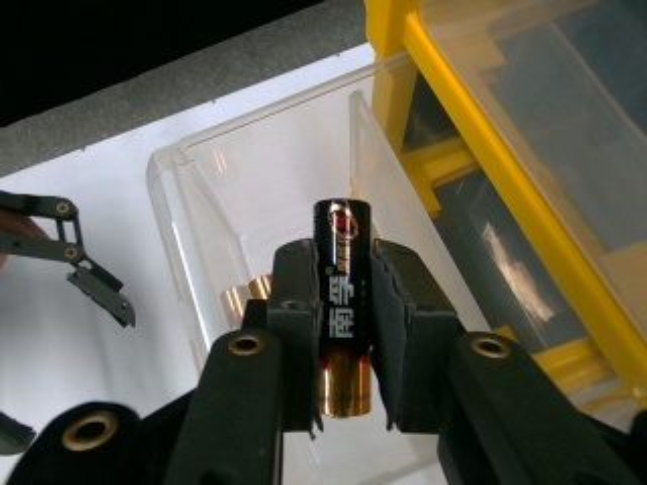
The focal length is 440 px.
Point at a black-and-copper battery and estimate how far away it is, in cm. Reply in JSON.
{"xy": [342, 215], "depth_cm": 10.4}
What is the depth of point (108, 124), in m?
1.156
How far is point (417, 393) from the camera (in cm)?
7.7
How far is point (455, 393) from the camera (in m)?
0.072
